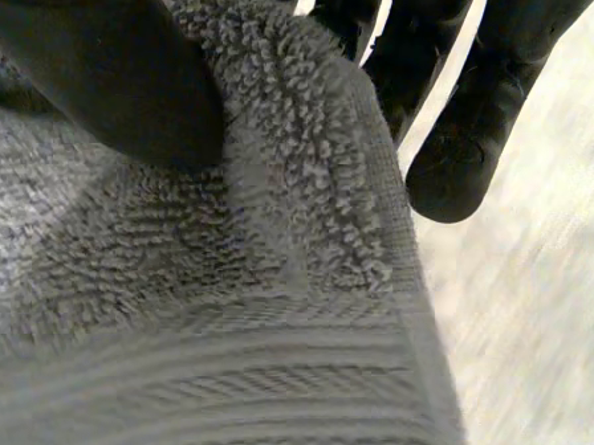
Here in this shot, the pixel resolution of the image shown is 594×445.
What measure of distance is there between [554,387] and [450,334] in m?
0.112

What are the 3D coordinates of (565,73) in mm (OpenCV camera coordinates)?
(308, -172, 606)

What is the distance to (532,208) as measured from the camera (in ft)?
1.905

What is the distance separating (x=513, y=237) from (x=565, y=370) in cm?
14.5

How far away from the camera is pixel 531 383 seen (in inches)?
21.18

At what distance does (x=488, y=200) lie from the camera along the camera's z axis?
594 millimetres

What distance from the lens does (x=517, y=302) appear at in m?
0.560

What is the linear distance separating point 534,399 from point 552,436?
37 millimetres

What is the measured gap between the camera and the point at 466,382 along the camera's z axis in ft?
1.811

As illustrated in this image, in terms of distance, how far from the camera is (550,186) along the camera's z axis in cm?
58.1

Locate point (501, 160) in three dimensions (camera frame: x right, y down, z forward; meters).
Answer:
(0.233, -0.070, 0.600)

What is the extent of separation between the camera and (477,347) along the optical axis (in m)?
0.559

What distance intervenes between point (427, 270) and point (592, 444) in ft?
0.751

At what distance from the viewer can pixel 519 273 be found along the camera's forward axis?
1.861 ft
